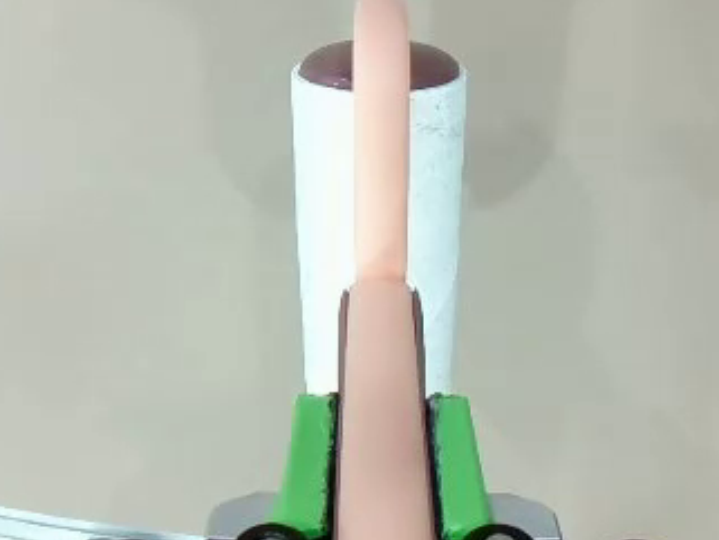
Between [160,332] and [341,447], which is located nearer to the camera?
[341,447]

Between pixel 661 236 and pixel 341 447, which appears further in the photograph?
pixel 661 236

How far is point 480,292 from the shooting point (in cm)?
33.5

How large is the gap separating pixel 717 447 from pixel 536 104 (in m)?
0.188

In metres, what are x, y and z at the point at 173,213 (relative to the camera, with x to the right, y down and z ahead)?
(-0.081, -0.024, 0.348)

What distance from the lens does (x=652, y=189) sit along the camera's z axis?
299 mm

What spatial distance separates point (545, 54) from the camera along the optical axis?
28.4 centimetres

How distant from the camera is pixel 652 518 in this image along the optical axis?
379 mm

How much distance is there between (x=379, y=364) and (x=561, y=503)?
28.1 cm

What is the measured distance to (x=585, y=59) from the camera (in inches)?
11.07

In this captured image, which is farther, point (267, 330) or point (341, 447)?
point (267, 330)

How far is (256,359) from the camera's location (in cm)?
37.7

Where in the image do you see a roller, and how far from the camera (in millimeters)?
(379, 149), 157 millimeters

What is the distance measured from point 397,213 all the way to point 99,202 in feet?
0.763

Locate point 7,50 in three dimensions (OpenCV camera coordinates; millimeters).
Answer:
(-156, -95, 326)

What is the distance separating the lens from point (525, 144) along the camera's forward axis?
0.302m

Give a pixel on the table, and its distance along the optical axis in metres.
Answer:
[21, 25], 0.320 metres

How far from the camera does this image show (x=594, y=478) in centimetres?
37.3

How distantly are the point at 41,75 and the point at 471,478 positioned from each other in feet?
0.936
